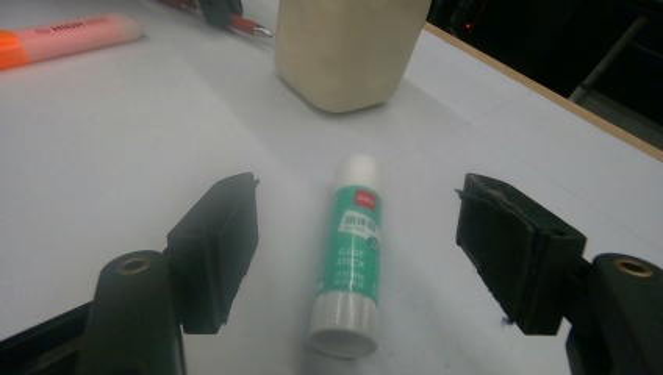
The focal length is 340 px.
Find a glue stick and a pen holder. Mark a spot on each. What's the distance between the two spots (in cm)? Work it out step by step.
Glue stick: pixel (344, 316), depth ≈ 11.8 cm
Pen holder: pixel (346, 39), depth ≈ 20.2 cm
Difference in the image plane ≈ 13.3 cm
Depth difference = 20.2 − 11.8 = 8.4 cm
Distance = √(difference in the image plane² + depth difference²) = √(13.3² + 8.4²) = 15.7 cm
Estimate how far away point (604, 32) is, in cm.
122.8
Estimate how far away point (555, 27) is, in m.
1.277
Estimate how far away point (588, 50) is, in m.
1.281
